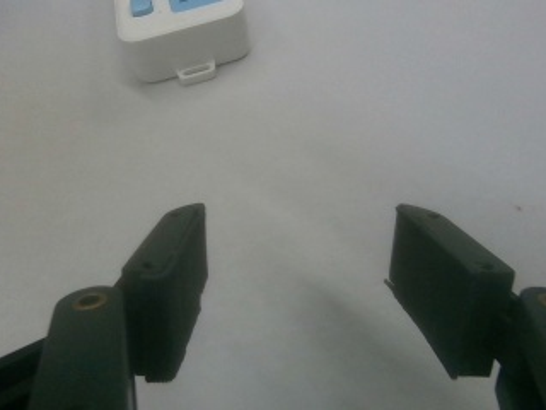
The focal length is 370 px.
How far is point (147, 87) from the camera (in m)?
0.214
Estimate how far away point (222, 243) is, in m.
0.154
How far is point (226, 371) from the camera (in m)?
0.127
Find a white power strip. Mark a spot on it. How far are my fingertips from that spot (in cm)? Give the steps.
Where the fingertips would meet: at (296, 226), depth: about 11.2 cm
White power strip: at (183, 36), depth: about 19.6 cm
Forward = object depth - fingertip depth = 19.6 - 11.2 = 8.4 cm
Right of the fingertips: about -5.3 cm
Down from the fingertips: about -9.6 cm
Straight-line distance = sqrt(forward^2 + right^2 + down^2) = sqrt(8.4^2 + (-5.3)^2 + (-9.6)^2) = 13.8 cm
